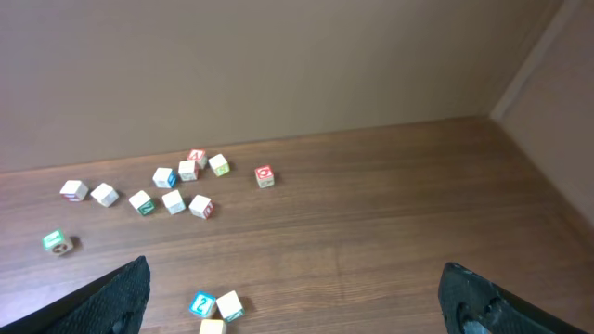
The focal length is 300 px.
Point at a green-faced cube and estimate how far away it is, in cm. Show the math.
Location: (58, 246)
Edges: (52, 232), (62, 254)
Span in pixels = √((62 − 52)² + (254 − 232)²) = 24 px
Physical span ≈ 4.2 cm
Depth = focal length × physical span ÷ span in pixels = 300 × 4.2 ÷ 24 = 52.5 cm
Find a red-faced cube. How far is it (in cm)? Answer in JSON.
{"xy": [264, 175], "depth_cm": 60.7}
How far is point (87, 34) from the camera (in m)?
0.475
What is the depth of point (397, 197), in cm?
60.6
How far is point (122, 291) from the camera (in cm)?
8.0
